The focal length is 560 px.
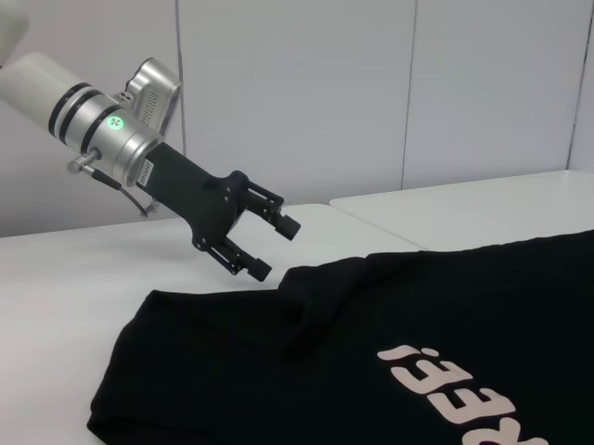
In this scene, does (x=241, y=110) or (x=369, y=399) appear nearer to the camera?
(x=369, y=399)

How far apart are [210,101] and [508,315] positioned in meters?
0.529

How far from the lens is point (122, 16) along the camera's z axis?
2.470ft

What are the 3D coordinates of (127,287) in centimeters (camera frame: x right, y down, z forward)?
(-17.5, 6.4, 56.4)

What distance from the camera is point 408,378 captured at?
1.325 ft

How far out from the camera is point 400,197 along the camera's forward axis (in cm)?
94.7

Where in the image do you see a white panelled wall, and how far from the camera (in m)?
(297,93), 0.893 m

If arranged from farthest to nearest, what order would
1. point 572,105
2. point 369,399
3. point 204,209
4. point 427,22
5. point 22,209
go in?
point 572,105, point 427,22, point 22,209, point 204,209, point 369,399

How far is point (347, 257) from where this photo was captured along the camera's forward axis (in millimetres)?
660

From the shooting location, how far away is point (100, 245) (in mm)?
684

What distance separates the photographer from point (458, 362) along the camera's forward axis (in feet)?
1.412

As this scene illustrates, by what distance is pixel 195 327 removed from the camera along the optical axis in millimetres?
464

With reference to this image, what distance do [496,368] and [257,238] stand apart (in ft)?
1.217

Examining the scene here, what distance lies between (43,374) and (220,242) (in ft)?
0.614

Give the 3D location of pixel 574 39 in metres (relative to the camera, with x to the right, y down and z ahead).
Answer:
(0.531, -0.360, 1.108)

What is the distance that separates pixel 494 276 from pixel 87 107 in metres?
0.443

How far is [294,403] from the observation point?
37.2 centimetres

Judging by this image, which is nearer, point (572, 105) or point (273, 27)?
point (273, 27)

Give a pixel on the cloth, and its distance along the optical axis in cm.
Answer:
(371,352), 43.7 cm
